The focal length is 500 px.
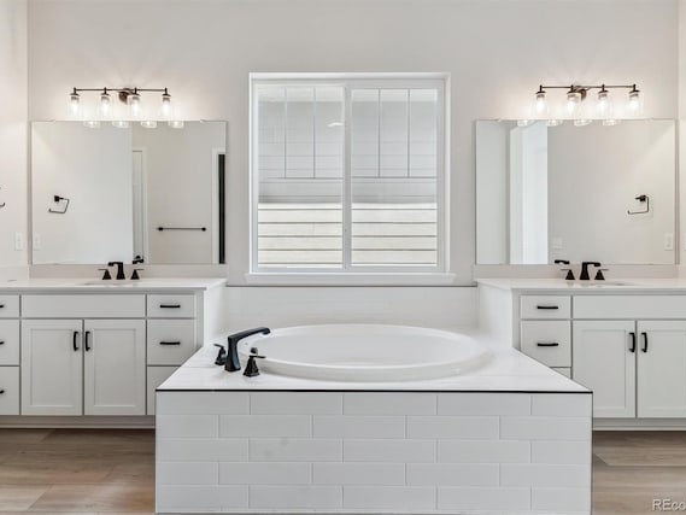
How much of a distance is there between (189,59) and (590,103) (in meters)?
2.60

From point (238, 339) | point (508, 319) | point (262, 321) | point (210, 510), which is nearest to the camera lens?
point (210, 510)

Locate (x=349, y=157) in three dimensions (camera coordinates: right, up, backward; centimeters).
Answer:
(4, 66, -330)

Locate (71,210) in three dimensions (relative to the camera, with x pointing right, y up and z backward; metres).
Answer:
(-1.77, 0.31, -3.26)

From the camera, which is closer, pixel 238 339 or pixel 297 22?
pixel 238 339

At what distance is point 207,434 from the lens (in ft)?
6.06

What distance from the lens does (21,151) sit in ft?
10.5

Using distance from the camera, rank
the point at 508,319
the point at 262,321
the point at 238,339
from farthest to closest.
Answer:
the point at 262,321
the point at 508,319
the point at 238,339

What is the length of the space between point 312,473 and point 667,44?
3.38 meters

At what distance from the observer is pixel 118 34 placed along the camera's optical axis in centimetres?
322

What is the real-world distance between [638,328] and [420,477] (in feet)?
5.17

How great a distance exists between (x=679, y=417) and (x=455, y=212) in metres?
1.68

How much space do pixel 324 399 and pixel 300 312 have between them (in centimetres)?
136

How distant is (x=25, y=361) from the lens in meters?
2.69

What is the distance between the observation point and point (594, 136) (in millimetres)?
3213

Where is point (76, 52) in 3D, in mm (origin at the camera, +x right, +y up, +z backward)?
(-1727, 1328, -3231)

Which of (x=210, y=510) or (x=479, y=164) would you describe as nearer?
(x=210, y=510)

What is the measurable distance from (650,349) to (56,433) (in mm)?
3228

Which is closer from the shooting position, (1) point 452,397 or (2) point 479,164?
(1) point 452,397

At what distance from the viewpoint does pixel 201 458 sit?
1.84 meters

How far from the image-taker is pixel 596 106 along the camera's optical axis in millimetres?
3187

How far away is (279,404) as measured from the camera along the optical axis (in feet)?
6.08

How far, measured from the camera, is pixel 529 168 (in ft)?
10.5
